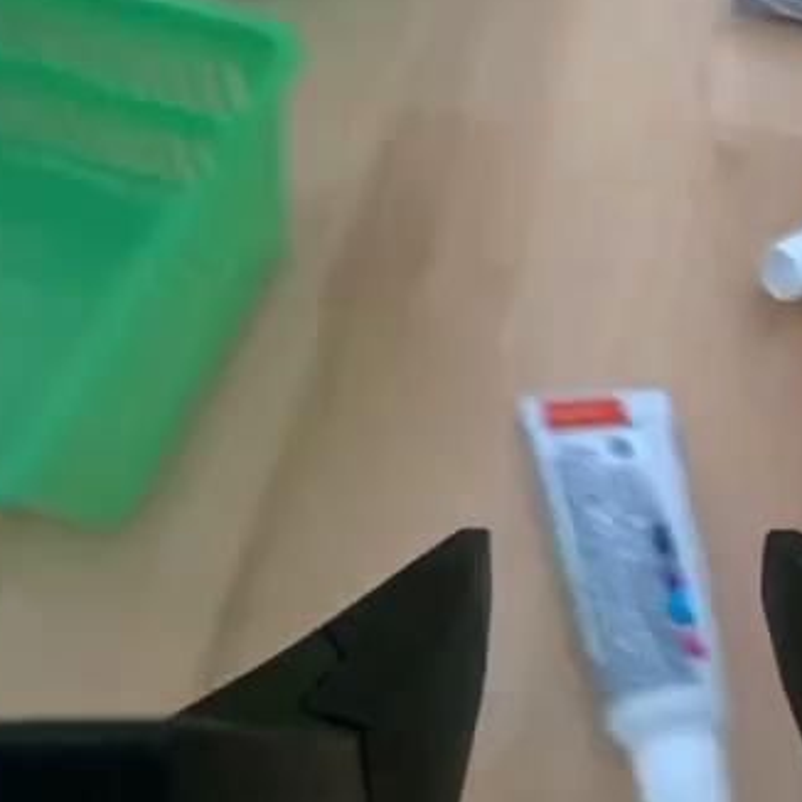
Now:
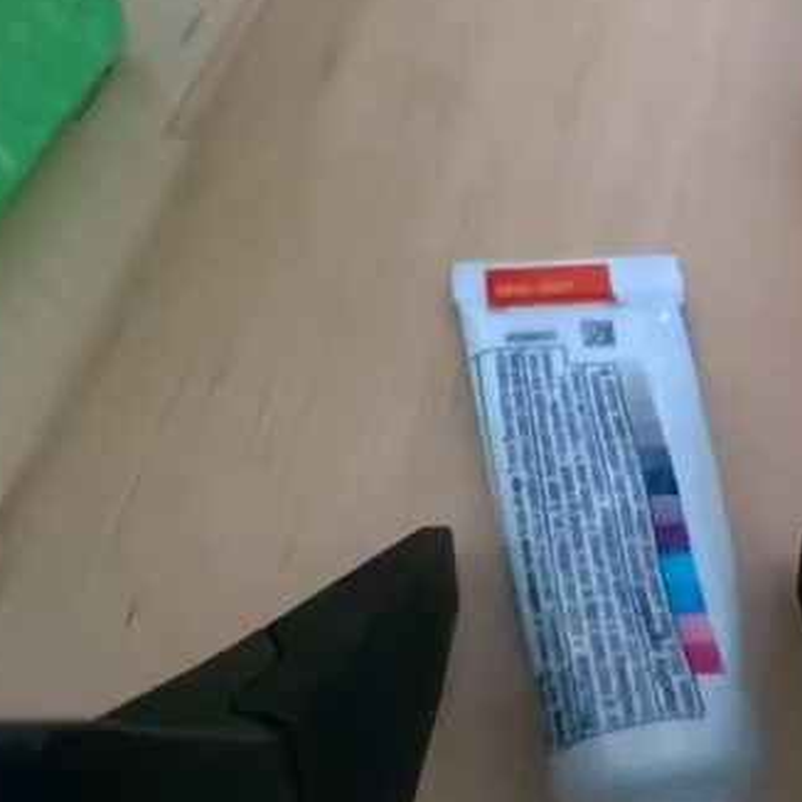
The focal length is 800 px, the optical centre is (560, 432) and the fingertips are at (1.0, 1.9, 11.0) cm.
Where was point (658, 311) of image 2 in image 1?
[655, 430]
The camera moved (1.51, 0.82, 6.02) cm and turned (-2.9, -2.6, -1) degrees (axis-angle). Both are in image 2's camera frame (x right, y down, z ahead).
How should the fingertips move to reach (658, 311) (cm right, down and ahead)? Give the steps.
Same point in image 1: (655, 430)
Lens distortion: small
Without the rotation = (655, 430) rotated by (2.9, 2.6, 1) degrees = (693, 391)
Parallax in y = 391 - 311 = 80 px
Pixels from centre = 391 - 432 = -41 px
Depth = (focal length * move down - pixels from centre * move ahead) / parallax = (800 * 0.82 - (-41) * 6.02) / 80 = (656 - (-246.82)) / 80 = 902.82 / 80 = 11.3 cm
Right of the camera = (x - centre x) * depth / focal length = (658 - 560) * 11.3 / 800 = 1.4 cm
Down from the camera = (y - centre y) * depth / focal length = (311 - 432) * 11.3 / 800 = -1.7 cm
From the fingertips = (right, down, depth) - fingertips = (1.4, -1.7, 11.3) - (1.0, 1.9, 11.0) = (0.4, -3.6, 0.3) cm
Is that point where the fingertips would close? no
